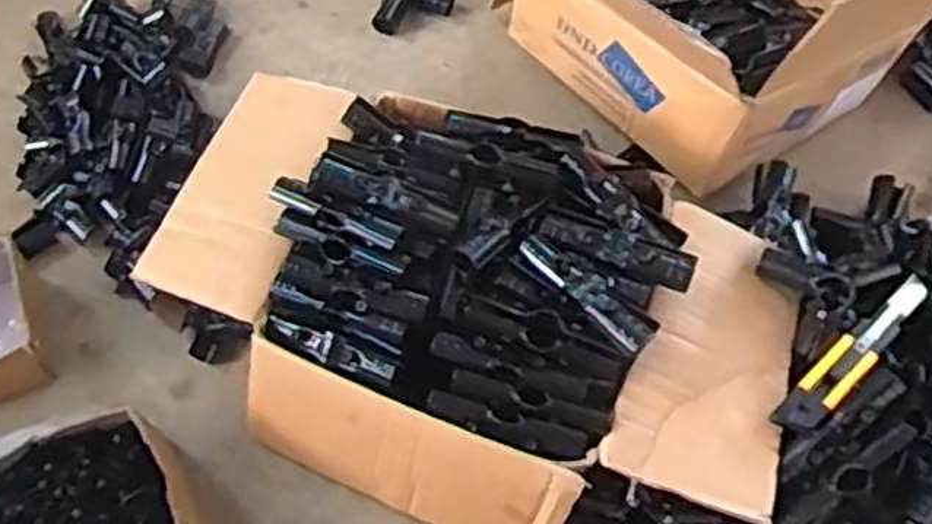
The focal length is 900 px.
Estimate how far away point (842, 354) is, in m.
0.756
